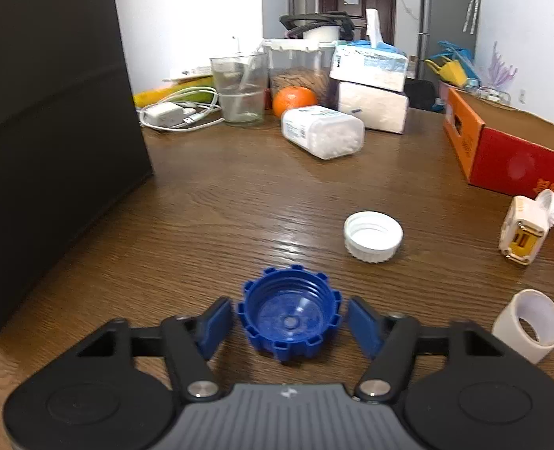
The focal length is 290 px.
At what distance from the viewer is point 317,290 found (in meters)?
0.15

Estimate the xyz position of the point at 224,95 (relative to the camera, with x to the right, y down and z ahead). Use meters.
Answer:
(-0.077, -0.186, 0.389)

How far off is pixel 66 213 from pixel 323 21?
437 millimetres

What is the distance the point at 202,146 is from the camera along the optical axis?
368 millimetres

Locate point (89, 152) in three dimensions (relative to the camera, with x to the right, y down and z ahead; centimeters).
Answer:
(-17.2, -6.7, 22.4)

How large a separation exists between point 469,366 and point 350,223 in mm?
152

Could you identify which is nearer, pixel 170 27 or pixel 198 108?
pixel 198 108

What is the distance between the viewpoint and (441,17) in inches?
76.18

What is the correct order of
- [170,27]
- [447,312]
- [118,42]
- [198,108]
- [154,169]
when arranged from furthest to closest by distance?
[170,27]
[198,108]
[154,169]
[118,42]
[447,312]

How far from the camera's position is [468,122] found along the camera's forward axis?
27.8 centimetres

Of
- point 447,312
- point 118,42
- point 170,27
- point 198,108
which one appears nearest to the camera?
point 447,312

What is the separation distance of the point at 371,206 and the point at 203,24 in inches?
112.68

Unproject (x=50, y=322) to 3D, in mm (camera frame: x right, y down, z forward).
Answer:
(-163, 68, 156)

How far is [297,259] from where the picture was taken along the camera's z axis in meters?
0.20

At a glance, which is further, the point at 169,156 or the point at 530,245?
the point at 169,156

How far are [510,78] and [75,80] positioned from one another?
2.28 meters

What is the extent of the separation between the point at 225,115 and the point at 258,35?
2.36 m

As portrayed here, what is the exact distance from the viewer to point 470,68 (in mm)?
1711

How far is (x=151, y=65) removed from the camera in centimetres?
267.1

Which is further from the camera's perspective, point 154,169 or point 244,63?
point 244,63

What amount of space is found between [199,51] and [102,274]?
9.559 ft

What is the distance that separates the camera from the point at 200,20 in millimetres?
2236

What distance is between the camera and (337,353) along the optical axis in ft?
0.47
